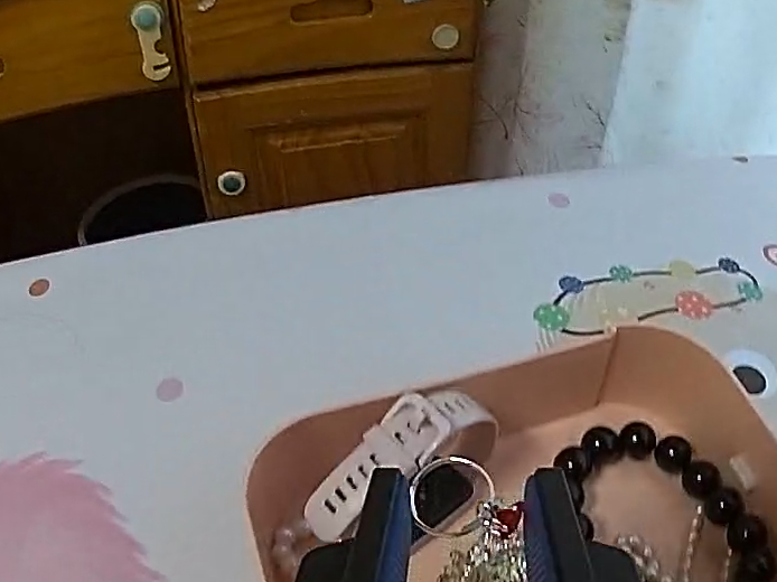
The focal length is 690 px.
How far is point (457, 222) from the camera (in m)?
0.376
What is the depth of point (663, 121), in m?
0.486
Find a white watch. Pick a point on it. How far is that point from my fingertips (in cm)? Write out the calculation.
Where the fingertips would meet: at (454, 497), depth ~ 13.1 cm
White watch: at (398, 449), depth ~ 20.6 cm
Ahead = object depth - fingertip depth = 20.6 - 13.1 = 7.5 cm
Right of the fingertips ~ -1.7 cm
Down from the fingertips ~ 0.5 cm
Total distance = sqrt(ahead**2 + right**2 + down**2) = sqrt(7.5**2 + (-1.7)**2 + 0.5**2) = 7.7 cm
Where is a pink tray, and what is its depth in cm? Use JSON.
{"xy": [667, 367], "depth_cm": 26.5}
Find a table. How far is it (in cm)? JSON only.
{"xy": [100, 343], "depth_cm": 30.0}
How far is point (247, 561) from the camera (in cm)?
23.4
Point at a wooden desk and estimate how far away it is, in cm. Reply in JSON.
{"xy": [147, 7], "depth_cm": 61.9}
